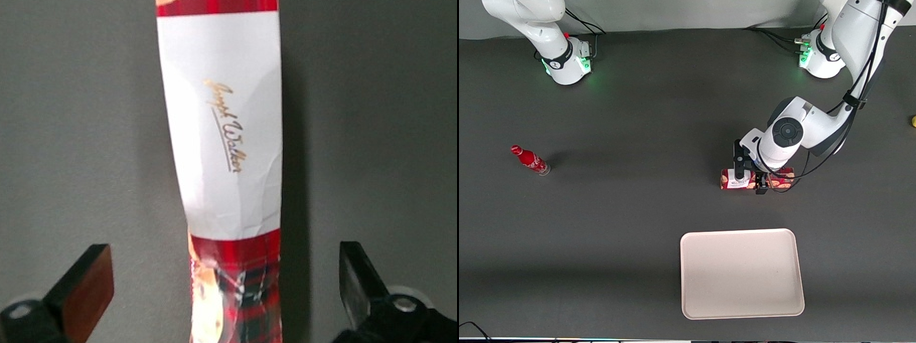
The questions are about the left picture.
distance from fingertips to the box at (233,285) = 39 mm.
